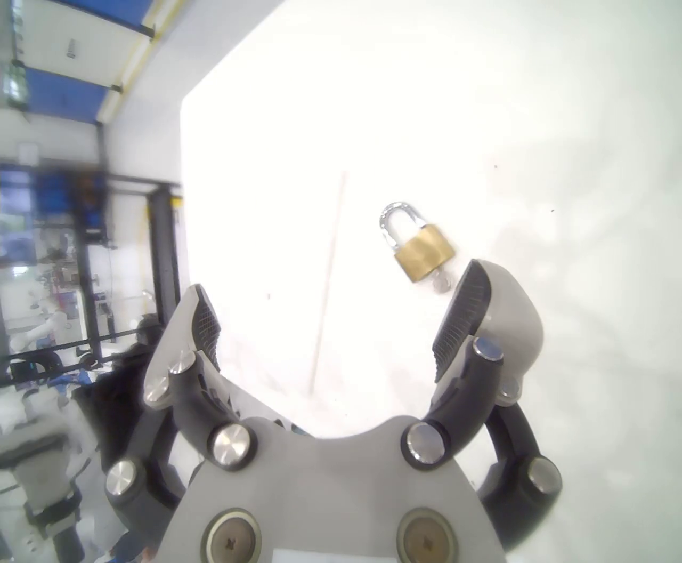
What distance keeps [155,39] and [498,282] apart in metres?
3.501

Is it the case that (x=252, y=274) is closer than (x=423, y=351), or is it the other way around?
(x=423, y=351)

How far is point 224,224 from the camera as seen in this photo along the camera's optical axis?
0.464m

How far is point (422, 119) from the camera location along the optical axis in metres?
0.220

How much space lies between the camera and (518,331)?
81mm

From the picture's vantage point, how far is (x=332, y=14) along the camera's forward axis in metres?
0.266

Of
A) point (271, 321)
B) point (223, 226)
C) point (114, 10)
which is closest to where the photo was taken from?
point (271, 321)

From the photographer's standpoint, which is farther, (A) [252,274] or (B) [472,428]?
(A) [252,274]

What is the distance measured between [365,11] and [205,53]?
2067mm

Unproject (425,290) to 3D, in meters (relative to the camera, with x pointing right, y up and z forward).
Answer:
(0.080, -0.021, 0.235)

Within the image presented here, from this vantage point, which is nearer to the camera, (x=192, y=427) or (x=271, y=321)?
(x=192, y=427)

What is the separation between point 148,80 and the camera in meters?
2.357

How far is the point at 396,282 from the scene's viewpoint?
0.253m

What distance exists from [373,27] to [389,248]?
0.216m

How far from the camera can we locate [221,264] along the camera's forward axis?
487mm

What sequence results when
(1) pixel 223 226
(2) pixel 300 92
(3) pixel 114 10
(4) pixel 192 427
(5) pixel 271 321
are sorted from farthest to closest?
(3) pixel 114 10 → (1) pixel 223 226 → (5) pixel 271 321 → (2) pixel 300 92 → (4) pixel 192 427

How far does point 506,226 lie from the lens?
7.44 inches

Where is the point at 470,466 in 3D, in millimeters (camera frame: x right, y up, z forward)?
(120, -182, 221)

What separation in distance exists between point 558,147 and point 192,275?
0.654 meters

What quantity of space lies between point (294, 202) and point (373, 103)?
14.7 centimetres

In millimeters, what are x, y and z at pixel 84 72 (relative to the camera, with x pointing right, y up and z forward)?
(-2724, 2071, 2414)

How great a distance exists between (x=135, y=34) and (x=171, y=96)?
3.099 feet

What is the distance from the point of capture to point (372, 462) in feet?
0.177
